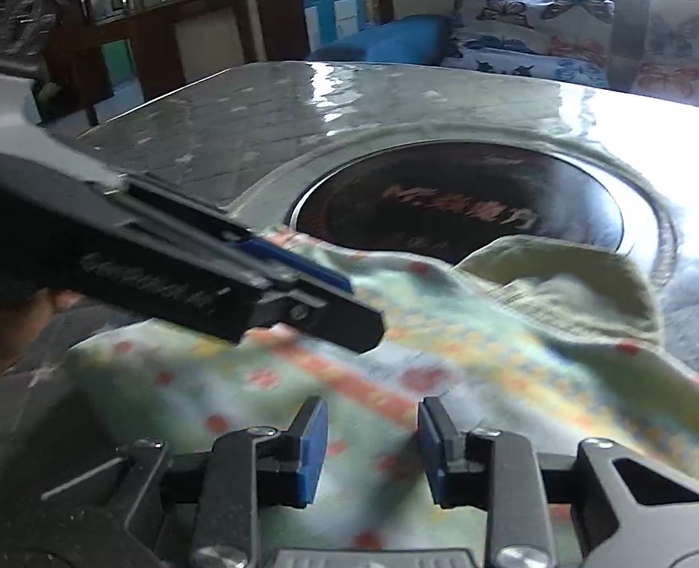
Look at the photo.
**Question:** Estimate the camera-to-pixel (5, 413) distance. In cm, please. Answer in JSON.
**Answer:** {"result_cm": 23.2}

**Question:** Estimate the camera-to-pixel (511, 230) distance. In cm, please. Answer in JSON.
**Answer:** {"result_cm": 31.1}

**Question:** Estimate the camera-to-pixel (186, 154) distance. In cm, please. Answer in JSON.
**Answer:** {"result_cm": 50.2}

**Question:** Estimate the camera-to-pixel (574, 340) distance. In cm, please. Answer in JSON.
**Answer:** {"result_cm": 19.5}

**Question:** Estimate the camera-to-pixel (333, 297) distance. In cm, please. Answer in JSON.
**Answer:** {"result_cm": 16.8}

